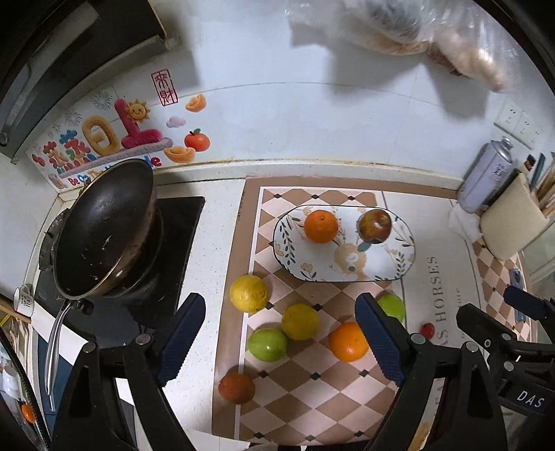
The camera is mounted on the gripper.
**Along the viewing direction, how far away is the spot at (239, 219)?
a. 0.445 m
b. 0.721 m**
a. 0.445 m

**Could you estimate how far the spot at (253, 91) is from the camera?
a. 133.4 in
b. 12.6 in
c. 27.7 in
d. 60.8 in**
b. 12.6 in

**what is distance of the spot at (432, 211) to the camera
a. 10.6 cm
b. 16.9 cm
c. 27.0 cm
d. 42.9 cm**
d. 42.9 cm

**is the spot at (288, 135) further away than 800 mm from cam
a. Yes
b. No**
b. No

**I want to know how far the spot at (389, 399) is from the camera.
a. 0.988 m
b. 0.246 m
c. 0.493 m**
b. 0.246 m

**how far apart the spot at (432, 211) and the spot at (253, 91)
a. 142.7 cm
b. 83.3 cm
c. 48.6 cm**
c. 48.6 cm

